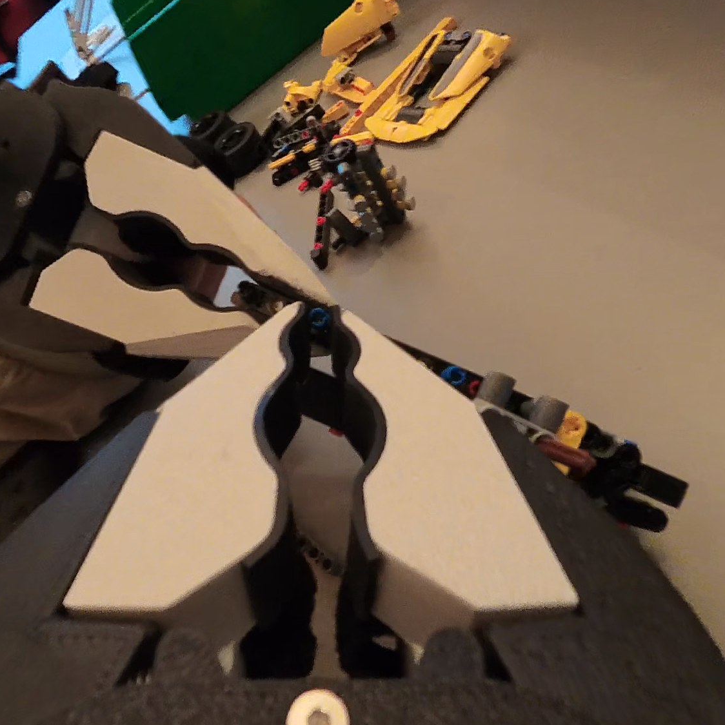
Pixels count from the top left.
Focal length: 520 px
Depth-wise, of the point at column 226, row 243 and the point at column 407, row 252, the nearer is the point at column 226, row 243.
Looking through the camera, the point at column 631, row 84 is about 29.7 centimetres away.
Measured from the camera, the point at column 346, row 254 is 32.5 centimetres away.
